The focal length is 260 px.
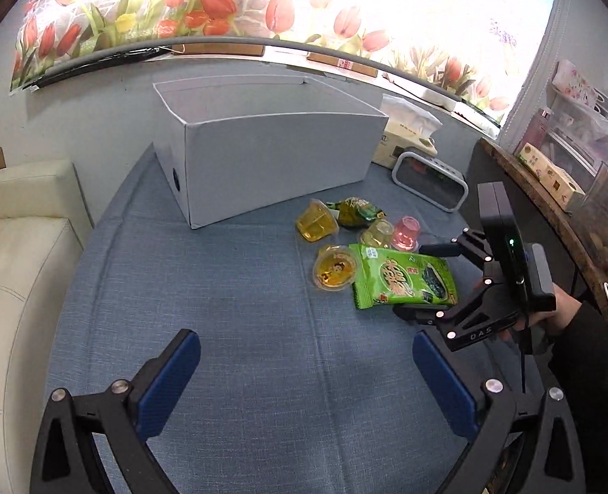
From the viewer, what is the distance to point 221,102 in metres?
0.360

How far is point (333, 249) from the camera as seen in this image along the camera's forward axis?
0.236 meters

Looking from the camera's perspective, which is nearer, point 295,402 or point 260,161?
point 295,402

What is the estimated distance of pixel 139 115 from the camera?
0.485 meters

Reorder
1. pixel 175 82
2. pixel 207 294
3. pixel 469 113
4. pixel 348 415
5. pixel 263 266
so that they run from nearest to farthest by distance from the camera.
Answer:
pixel 348 415
pixel 207 294
pixel 263 266
pixel 175 82
pixel 469 113

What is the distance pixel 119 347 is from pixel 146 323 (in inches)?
1.34

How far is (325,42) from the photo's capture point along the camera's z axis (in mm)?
429

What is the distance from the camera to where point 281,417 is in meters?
0.162

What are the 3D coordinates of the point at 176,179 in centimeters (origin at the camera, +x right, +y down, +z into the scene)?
(-13.8, -7.4, 24.9)

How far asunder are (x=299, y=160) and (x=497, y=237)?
223 mm

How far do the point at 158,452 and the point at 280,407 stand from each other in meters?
0.103

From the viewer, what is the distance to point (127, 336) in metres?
0.170

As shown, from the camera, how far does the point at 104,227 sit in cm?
23.5

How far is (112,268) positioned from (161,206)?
100mm

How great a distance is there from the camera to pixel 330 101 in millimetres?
400

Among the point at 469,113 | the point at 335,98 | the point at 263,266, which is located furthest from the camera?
the point at 469,113

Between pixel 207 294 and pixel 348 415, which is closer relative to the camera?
pixel 348 415

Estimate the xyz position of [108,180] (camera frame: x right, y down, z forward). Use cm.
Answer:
(-59.0, -20.5, 59.4)

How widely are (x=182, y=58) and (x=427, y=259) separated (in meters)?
0.619

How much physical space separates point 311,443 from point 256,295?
13.7 centimetres

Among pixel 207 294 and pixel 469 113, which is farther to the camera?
pixel 469 113

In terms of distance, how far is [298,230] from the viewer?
0.298 m

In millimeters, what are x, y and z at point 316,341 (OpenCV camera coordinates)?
(10, 81, 210)
